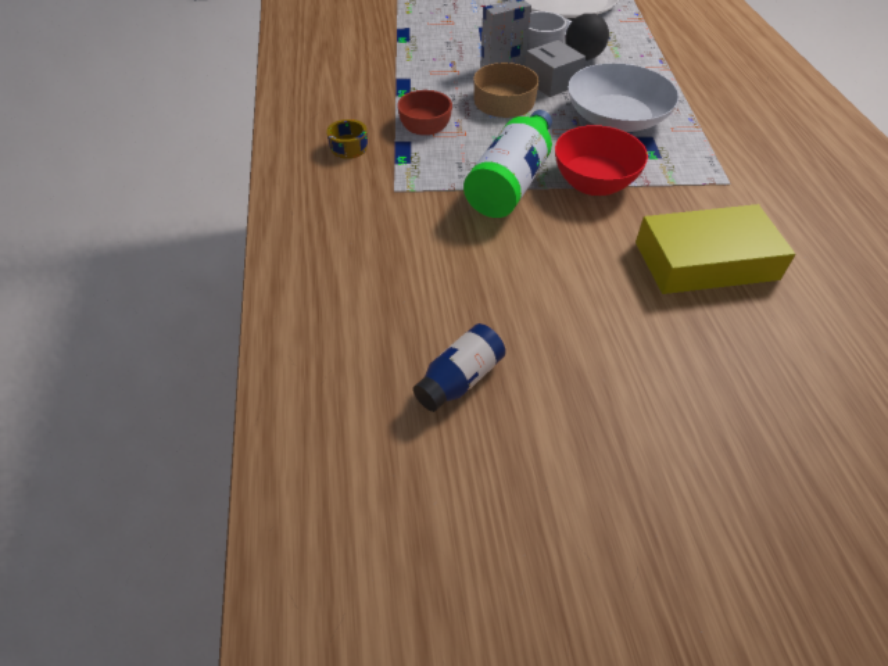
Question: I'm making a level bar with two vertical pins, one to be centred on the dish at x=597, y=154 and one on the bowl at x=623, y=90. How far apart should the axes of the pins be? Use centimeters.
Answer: 15.2

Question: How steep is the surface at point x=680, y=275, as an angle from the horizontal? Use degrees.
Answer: 90

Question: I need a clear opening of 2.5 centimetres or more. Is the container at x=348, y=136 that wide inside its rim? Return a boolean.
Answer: True

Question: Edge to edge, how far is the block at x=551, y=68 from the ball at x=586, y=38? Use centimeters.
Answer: 2.7

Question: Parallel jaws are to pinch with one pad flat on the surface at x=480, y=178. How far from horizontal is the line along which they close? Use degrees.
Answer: 0

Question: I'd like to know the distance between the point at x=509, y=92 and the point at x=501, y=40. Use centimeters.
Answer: 7.8

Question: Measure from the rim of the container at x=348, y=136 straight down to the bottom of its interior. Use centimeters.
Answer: 2.2

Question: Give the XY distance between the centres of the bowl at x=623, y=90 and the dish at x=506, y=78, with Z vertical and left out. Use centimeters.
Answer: 16.3

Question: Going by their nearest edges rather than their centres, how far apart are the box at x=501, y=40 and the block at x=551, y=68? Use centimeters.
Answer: 3.1

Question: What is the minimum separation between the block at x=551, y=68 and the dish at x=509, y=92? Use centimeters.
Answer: 1.6

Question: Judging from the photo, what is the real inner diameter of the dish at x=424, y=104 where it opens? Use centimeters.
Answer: 6.9

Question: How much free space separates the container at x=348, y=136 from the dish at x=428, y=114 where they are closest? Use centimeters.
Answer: 5.3

